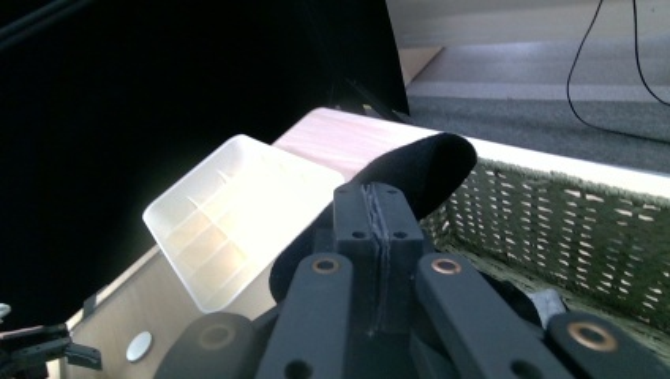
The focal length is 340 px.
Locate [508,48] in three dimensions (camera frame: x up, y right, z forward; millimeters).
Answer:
(719, 891, 1749)

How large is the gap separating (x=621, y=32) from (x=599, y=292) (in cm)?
127.5

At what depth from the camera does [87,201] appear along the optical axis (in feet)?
3.853

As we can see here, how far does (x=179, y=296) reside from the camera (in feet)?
1.525

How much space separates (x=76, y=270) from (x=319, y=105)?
119.3 centimetres

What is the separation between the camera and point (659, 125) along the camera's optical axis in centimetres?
109.4

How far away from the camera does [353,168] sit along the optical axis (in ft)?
1.666

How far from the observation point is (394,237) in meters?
0.080

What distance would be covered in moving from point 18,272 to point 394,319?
4.834 ft

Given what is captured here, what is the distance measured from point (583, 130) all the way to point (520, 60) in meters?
0.586

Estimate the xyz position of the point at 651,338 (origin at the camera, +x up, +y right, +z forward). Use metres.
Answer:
(-0.102, 0.215, 0.231)

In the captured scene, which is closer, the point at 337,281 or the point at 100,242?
the point at 337,281

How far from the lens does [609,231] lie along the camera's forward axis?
0.216 m

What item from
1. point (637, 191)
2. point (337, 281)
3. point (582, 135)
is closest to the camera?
point (337, 281)

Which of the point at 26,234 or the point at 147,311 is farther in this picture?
the point at 26,234

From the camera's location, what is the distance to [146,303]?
48.3 centimetres

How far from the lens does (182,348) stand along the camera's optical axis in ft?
0.168

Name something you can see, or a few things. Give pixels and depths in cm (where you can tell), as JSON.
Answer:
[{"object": "basket", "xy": [569, 229], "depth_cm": 23.9}, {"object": "white box", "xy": [229, 209], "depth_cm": 50.1}, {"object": "black sock", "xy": [430, 166]}]
